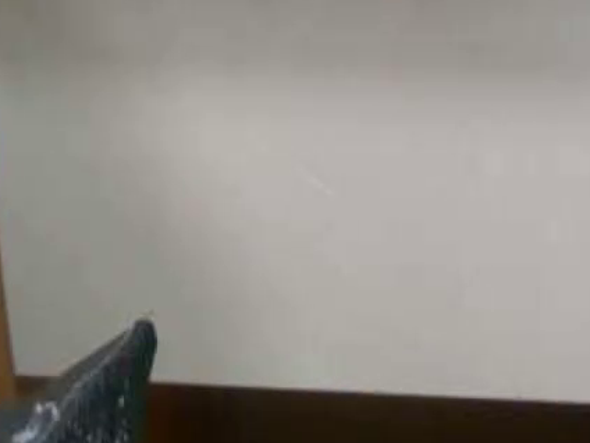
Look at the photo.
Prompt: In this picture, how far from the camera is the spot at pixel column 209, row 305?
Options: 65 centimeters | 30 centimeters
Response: 30 centimeters

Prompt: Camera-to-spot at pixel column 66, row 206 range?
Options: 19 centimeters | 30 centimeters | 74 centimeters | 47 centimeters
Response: 30 centimeters

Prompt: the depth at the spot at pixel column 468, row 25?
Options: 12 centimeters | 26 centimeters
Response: 26 centimeters

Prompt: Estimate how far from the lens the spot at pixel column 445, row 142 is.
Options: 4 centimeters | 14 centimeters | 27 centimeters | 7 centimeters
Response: 27 centimeters

